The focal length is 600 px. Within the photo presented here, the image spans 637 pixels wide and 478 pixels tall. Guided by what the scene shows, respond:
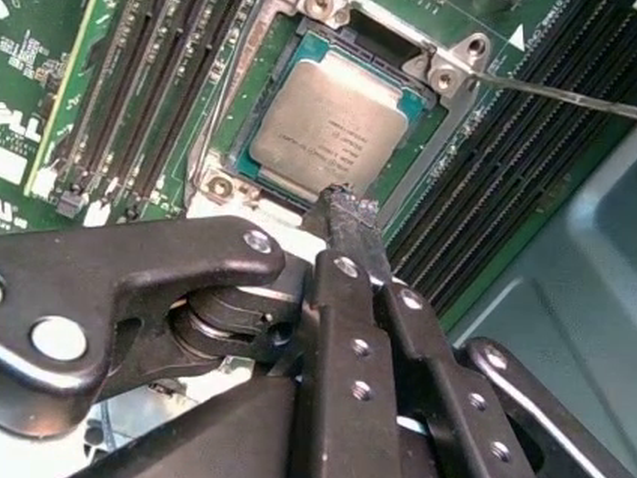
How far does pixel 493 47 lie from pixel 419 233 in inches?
2.73

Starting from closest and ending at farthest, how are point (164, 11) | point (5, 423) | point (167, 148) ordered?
1. point (5, 423)
2. point (164, 11)
3. point (167, 148)

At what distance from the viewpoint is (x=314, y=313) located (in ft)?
0.33

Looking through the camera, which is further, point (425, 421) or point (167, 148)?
point (167, 148)

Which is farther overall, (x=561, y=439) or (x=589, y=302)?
(x=589, y=302)

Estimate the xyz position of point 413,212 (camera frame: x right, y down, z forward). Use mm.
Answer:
(35, -10, 223)

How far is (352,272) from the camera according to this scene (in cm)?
12.0

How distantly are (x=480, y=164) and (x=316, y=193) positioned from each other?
0.06 meters

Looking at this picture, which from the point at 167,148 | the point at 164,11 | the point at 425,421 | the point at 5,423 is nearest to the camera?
the point at 5,423

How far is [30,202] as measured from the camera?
0.718 ft

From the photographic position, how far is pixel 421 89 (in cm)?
19.7

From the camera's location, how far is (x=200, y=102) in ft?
0.66

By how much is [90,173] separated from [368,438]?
0.16m

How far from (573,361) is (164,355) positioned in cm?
13.6

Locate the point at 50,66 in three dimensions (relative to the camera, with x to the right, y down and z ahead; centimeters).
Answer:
(-8.8, -5.7, 19.4)

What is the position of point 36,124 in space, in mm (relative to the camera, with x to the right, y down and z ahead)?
(-98, -40, 203)

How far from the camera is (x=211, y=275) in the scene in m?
0.10

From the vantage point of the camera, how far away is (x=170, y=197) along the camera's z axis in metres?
0.22

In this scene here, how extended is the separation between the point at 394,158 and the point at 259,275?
118 mm

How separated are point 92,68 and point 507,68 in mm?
134

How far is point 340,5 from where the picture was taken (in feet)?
0.60

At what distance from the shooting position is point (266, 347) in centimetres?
11.2

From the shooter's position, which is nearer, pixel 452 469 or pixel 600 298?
pixel 452 469
